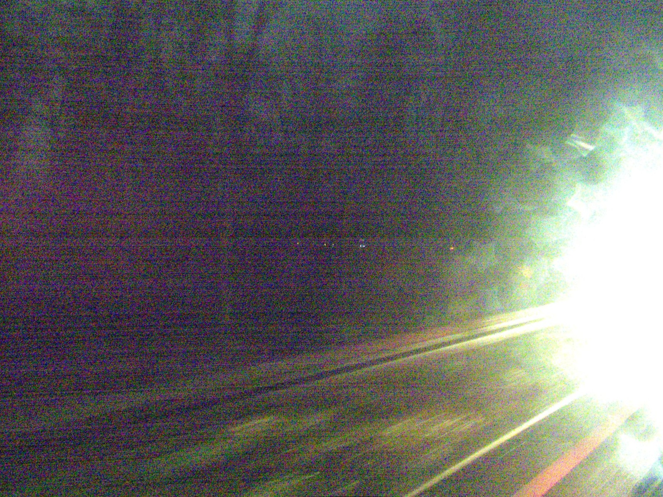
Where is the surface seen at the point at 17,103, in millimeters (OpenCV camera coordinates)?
(-3181, -1416, 4312)

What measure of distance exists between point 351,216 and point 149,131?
504cm

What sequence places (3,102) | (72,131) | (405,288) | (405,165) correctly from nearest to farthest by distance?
1. (3,102)
2. (72,131)
3. (405,288)
4. (405,165)

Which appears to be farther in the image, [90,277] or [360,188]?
[360,188]

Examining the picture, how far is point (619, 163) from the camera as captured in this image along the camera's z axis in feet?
78.9

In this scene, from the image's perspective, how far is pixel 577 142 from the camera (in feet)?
88.5

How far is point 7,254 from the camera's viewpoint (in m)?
5.11

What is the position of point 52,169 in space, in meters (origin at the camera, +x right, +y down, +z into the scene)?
(-3.44, -0.94, 5.23)

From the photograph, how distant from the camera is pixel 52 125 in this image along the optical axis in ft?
16.7

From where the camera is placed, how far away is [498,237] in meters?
13.0

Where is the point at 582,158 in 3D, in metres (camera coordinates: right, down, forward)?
(15.86, -5.49, 25.22)

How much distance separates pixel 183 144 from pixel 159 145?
123 centimetres

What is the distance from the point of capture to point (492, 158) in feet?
78.6

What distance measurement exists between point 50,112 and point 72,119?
23 centimetres

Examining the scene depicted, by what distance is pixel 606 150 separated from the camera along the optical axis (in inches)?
931

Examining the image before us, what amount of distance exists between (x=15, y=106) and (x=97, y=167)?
97cm

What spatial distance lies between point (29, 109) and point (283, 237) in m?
4.14

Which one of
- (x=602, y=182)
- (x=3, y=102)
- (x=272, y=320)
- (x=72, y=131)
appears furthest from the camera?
(x=602, y=182)

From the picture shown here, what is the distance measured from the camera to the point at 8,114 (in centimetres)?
473

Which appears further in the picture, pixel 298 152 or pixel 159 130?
pixel 298 152

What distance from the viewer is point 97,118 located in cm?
461

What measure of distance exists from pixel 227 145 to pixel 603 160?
84.3 feet

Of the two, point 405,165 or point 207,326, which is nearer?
point 207,326
